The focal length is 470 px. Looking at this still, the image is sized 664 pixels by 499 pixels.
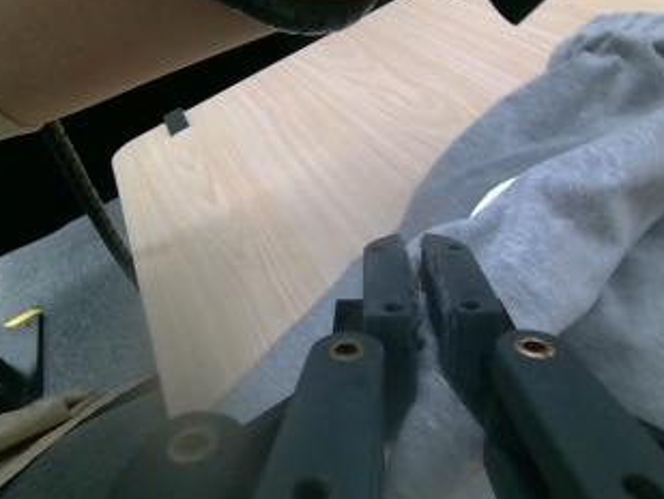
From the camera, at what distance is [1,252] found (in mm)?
1407

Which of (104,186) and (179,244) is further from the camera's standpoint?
(104,186)

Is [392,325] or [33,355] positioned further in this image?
[33,355]

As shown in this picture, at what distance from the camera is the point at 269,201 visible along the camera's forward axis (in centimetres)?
34.7

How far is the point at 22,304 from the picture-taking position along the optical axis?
4.980 ft

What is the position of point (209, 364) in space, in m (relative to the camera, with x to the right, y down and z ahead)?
(-0.068, 0.065, 0.269)

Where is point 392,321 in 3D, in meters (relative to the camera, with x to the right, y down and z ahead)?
(0.011, 0.013, 0.083)

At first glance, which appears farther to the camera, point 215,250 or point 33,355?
point 33,355

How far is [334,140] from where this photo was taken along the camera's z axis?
37.1 centimetres

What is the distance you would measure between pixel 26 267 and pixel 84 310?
41.6 cm

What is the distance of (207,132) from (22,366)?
47.11 inches

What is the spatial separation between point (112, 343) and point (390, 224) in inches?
46.53

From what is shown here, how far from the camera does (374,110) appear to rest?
379 mm

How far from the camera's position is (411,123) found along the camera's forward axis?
0.352 metres

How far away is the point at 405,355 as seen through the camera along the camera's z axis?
0.271 ft

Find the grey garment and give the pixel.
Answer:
(604,205)

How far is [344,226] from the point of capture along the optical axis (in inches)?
11.90

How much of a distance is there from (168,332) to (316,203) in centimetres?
12.6
